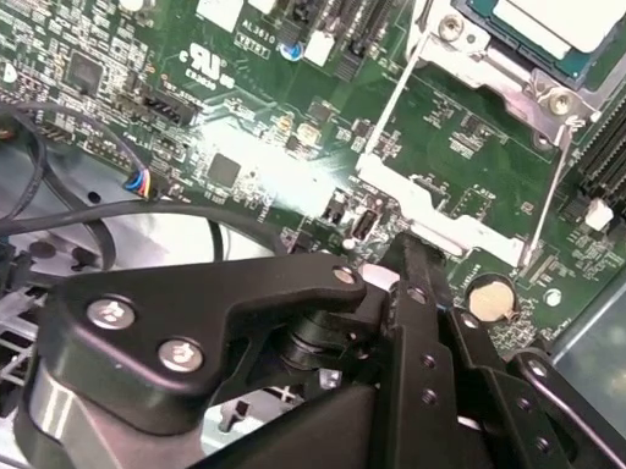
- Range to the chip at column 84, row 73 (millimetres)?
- Roughly 177 millimetres.
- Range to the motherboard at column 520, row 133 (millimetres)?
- Roughly 181 millimetres.
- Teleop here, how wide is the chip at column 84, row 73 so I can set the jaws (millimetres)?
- Just about 12 millimetres.
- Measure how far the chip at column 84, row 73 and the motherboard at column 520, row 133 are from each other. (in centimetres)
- Somewhere around 16.3 centimetres.
